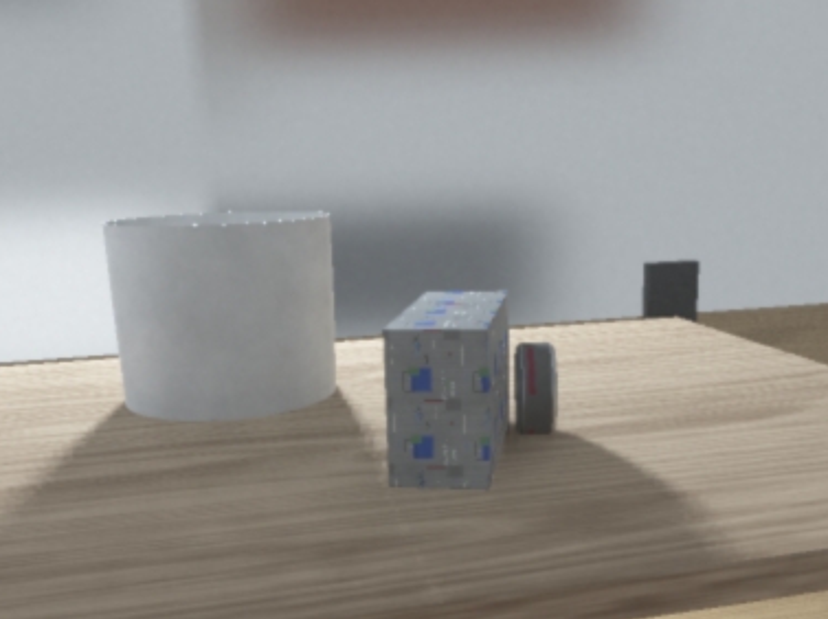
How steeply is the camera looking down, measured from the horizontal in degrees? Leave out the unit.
9
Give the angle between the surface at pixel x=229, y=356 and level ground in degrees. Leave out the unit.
89
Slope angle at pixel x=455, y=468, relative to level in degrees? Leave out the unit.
90
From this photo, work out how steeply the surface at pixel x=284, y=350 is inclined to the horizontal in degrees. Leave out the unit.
89
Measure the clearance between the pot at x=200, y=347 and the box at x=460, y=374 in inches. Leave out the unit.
5.4
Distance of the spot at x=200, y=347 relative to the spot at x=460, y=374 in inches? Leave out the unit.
12.9
